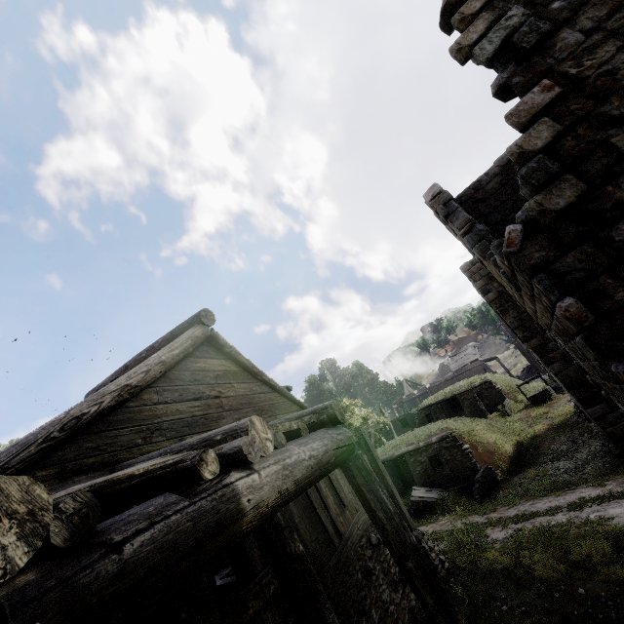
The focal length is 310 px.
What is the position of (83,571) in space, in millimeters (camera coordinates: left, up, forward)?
(1134, -1288, 1547)

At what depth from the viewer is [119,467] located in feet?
13.2

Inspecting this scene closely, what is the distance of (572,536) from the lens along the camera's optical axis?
8.64 meters

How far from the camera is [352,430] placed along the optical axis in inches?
1177

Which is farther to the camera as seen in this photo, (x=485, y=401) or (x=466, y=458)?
(x=485, y=401)

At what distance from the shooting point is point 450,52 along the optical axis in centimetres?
499

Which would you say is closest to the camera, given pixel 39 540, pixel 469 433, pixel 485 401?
pixel 39 540

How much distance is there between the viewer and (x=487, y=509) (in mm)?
12336

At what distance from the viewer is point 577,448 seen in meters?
16.4

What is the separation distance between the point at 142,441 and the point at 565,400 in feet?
93.6

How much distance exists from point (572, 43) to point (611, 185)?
2.06 metres

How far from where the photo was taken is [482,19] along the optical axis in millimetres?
4746

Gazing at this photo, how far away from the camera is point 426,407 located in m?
33.3

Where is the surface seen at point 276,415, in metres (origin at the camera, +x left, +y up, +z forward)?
(0.92, -2.68, 8.06)

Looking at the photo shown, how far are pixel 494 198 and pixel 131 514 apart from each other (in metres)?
11.1

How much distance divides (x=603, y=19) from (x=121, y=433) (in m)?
8.42

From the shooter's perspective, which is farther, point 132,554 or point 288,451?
point 288,451

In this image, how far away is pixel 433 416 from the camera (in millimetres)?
32781

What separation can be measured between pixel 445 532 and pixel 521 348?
148 ft

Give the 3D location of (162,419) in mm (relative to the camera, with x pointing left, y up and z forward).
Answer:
(2500, -1799, 5211)

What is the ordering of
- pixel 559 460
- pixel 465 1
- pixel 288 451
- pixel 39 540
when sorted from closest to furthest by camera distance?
pixel 39 540
pixel 288 451
pixel 465 1
pixel 559 460

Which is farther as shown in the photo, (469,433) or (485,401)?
(485,401)

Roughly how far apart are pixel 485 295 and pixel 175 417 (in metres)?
15.5
